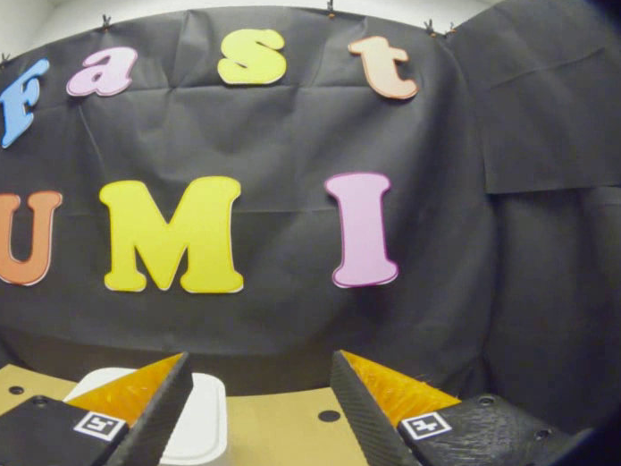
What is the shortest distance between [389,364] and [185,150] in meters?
0.844

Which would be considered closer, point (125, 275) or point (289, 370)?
point (125, 275)

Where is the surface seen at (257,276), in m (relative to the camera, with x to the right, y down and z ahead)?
(-0.118, 0.113, 0.635)

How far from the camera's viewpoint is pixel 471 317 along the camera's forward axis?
70.2 centimetres

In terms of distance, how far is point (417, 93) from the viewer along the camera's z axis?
682 mm

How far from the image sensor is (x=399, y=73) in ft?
2.229

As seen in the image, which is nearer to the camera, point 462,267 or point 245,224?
point 245,224

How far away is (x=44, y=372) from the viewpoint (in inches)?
18.11

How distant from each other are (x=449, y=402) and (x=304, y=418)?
0.652 m

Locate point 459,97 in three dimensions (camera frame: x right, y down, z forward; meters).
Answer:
(0.483, -0.461, 0.698)

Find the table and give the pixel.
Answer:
(297, 456)

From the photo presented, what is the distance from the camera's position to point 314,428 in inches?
20.51

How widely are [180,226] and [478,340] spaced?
35.99 inches

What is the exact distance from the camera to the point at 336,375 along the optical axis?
0.461 feet

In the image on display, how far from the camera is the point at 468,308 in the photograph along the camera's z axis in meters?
0.701

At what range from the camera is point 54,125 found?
20.11 inches

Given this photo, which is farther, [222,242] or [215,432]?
[222,242]

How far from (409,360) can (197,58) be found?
1.146 metres
